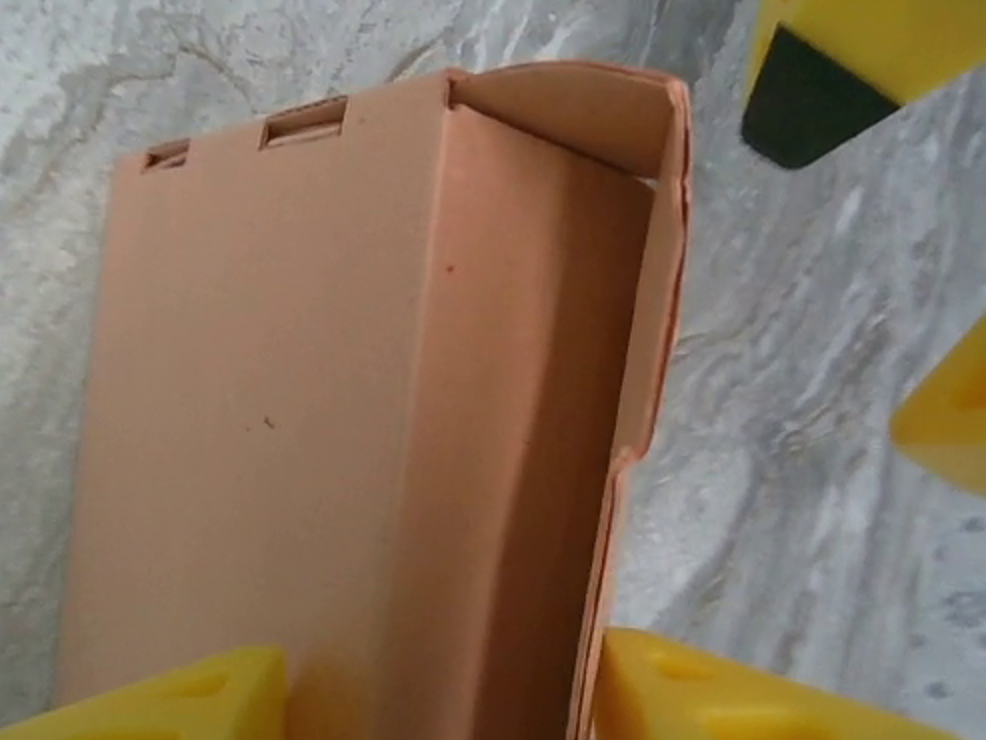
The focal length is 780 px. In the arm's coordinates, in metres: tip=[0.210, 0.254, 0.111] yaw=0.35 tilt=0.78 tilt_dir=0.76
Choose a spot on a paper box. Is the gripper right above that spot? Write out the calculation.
Paper box: at (367, 399)
Where the gripper would land: (437, 674)
Gap right in the image ≈ -0.006 m
Gap up in the image ≈ 0.033 m
Image right, in the arm's axes = (cos(yaw), sin(yaw)) = (cos(0.35), sin(0.35)) = (0.939, 0.343)
Image up, in the arm's axes = (-sin(yaw), cos(yaw)) = (-0.343, 0.939)
Move = gap right × image right + gap up × image up = -0.006 × (0.939, 0.343) + 0.033 × (-0.343, 0.939) = (-0.017, 0.029) m
Target = tip + move = (0.210, 0.254) + (-0.017, 0.029) = (0.193, 0.283) m
Distance to move = √((-0.017)² + 0.029²) = 0.034 m
Lined up (within 0.02 m)? 0.034 ≥ 0.02, so no
